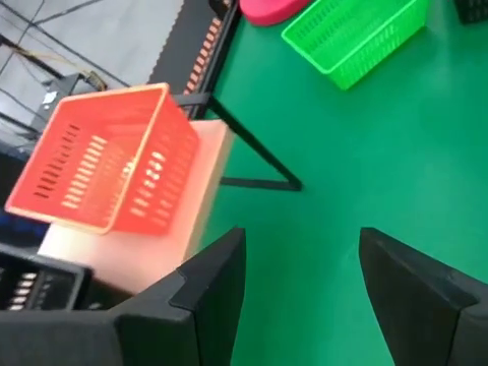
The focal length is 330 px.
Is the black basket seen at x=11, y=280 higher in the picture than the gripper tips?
no
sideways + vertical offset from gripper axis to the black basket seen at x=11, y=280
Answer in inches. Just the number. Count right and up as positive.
-9, -5
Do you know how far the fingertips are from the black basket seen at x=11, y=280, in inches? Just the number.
12
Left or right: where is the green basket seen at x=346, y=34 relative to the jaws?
right
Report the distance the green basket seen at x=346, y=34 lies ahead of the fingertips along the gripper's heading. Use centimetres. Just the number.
40
